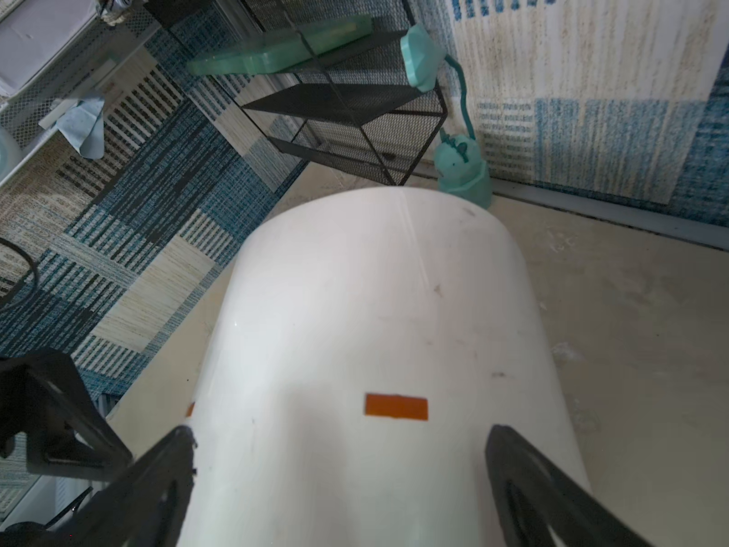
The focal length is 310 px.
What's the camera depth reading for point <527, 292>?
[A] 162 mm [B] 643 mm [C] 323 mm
A
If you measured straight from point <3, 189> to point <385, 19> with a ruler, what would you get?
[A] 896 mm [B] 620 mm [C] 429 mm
B
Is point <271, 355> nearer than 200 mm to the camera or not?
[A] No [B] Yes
B
